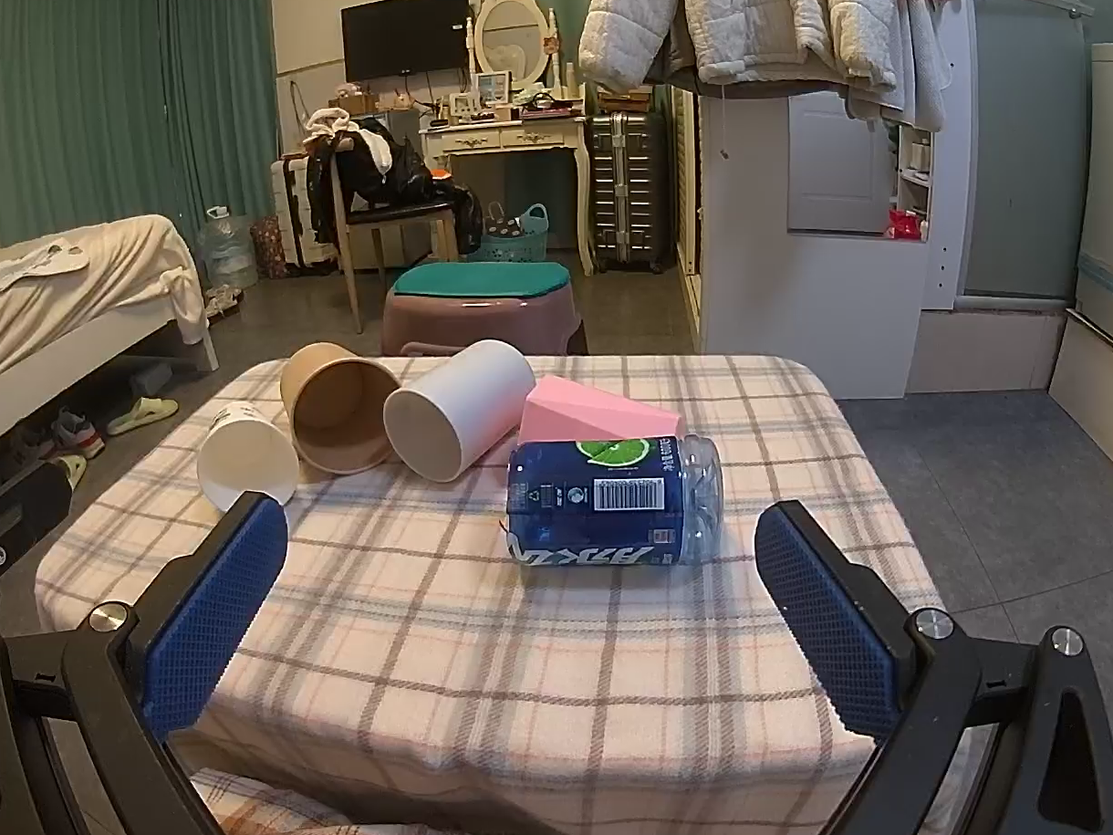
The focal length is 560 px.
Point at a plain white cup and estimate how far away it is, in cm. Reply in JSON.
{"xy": [441, 422], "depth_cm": 35.1}
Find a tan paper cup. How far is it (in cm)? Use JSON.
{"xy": [334, 392], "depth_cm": 40.7}
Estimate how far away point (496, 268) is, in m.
1.018
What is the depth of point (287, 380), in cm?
39.5
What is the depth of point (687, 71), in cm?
102.3
